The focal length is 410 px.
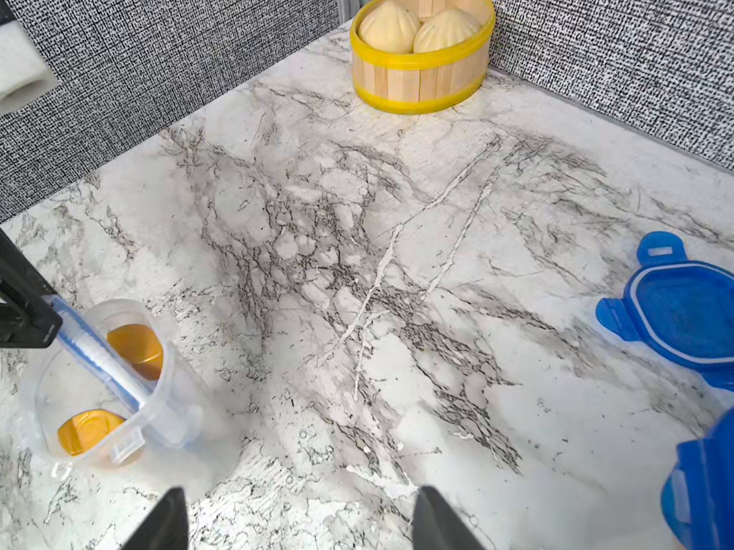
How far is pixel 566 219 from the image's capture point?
409mm

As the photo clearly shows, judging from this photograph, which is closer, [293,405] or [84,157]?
[293,405]

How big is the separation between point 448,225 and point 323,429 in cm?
21.6

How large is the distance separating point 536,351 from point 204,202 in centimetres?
36.8

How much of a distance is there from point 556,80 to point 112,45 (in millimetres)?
566

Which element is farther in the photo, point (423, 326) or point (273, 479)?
point (423, 326)

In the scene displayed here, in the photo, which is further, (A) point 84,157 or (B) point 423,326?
(A) point 84,157

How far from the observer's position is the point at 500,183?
441mm

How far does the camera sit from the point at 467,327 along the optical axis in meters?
0.354

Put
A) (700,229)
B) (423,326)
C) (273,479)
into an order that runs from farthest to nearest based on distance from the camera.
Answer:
(700,229) → (423,326) → (273,479)

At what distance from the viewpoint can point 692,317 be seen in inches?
13.54

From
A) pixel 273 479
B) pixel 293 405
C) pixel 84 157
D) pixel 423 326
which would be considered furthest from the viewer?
pixel 84 157

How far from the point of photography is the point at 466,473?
29.2cm

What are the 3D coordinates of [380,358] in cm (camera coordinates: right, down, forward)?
(0.8, 6.3, 34.1)

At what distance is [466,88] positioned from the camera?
0.509 meters

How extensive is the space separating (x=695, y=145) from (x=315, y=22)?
543 mm

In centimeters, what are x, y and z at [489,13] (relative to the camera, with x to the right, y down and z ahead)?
(13.4, -27.9, 50.0)

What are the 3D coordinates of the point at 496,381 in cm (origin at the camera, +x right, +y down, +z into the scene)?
(9.4, 7.5, 32.7)

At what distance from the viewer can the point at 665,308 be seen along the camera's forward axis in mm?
348

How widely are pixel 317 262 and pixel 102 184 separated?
0.330 metres

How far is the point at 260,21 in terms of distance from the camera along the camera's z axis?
62.8cm

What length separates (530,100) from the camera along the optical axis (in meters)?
0.508

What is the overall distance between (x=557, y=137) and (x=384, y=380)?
31.4 centimetres
